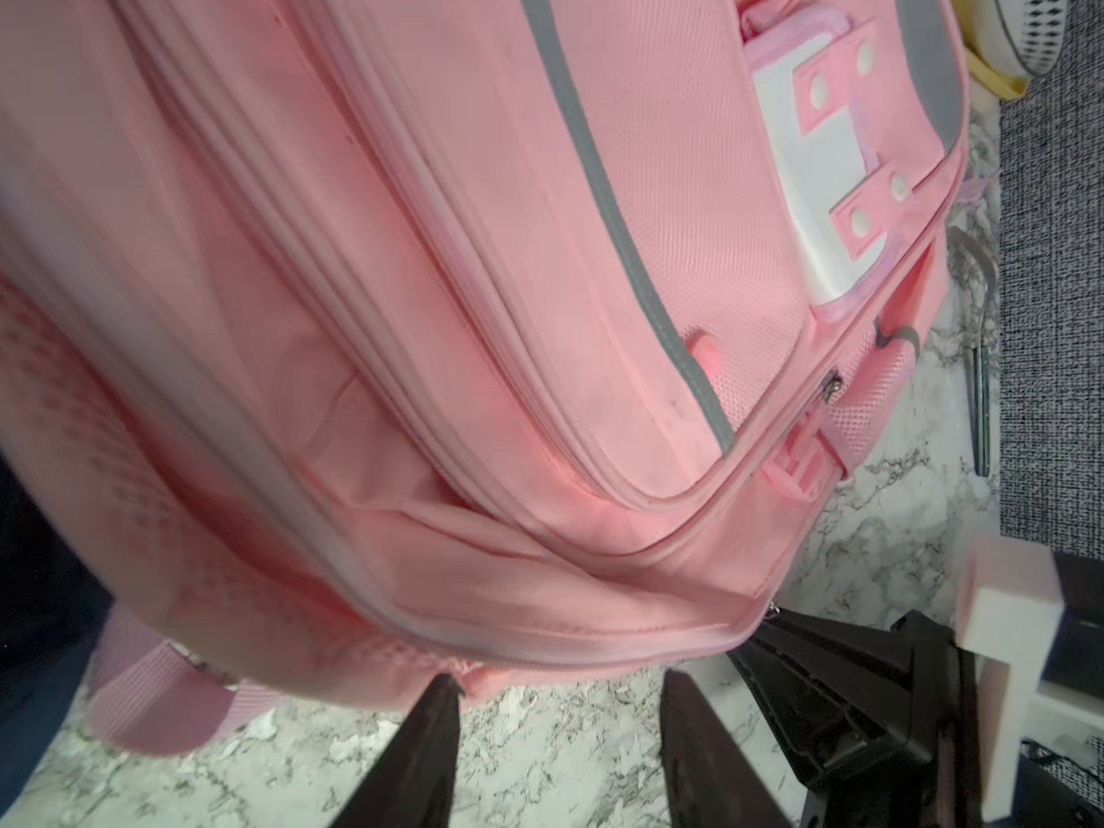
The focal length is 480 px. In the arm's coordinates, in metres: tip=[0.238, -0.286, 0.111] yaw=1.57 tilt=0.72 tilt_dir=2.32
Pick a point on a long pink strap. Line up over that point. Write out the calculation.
Long pink strap: at (162, 709)
Spot straight below the gripper: (495, 645)
Offset right in the picture ~ -0.070 m
Offset up in the picture ~ -0.027 m
Picture right, in the arm's axes = (cos(yaw), sin(yaw)) = (cos(1.57), sin(1.57)) = (0.001, 1.000)
Picture up, in the arm's axes = (-sin(yaw), cos(yaw)) = (-1.000, 0.001)
Move = offset right * picture right + offset up * picture up = -0.070 * (0.001, 1.000) + (-0.027) * (-1.000, 0.001) = (0.027, -0.070) m
Goal = tip + move = (0.238, -0.286) + (0.027, -0.070) = (0.265, -0.356) m
Length of the move = sqrt(0.027**2 + (-0.070)**2) = 0.075 m
Lined up to begin with (within 0.02 m)? 0.075 >= 0.02, so no
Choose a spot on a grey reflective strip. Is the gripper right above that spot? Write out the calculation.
Grey reflective strip: at (722, 424)
Spot straight below the gripper: (495, 645)
Offset right in the picture ~ 0.099 m
Offset up in the picture ~ 0.046 m
Picture right, in the arm's axes = (cos(yaw), sin(yaw)) = (cos(1.57), sin(1.57)) = (0.001, 1.000)
Picture up, in the arm's axes = (-sin(yaw), cos(yaw)) = (-1.000, 0.001)
Move = offset right * picture right + offset up * picture up = 0.099 * (0.001, 1.000) + 0.046 * (-1.000, 0.001) = (-0.046, 0.099) m
Goal = tip + move = (0.238, -0.286) + (-0.046, 0.099) = (0.192, -0.187) m
Length of the move = sqrt((-0.046)**2 + 0.099**2) = 0.109 m
Lined up (within 0.02 m)? 0.109 >= 0.02, so no
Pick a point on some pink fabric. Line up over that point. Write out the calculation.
Pink fabric: at (330, 391)
Spot straight below the gripper: (495, 645)
Offset right in the picture ~ -0.034 m
Offset up in the picture ~ 0.055 m
Picture right, in the arm's axes = (cos(yaw), sin(yaw)) = (cos(1.57), sin(1.57)) = (0.001, 1.000)
Picture up, in the arm's axes = (-sin(yaw), cos(yaw)) = (-1.000, 0.001)
Move = offset right * picture right + offset up * picture up = -0.034 * (0.001, 1.000) + 0.055 * (-1.000, 0.001) = (-0.055, -0.034) m
Goal = tip + move = (0.238, -0.286) + (-0.055, -0.034) = (0.183, -0.320) m
Length of the move = sqrt((-0.055)**2 + (-0.034)**2) = 0.065 m
Lined up to begin with (within 0.02 m)? 0.065 >= 0.02, so no
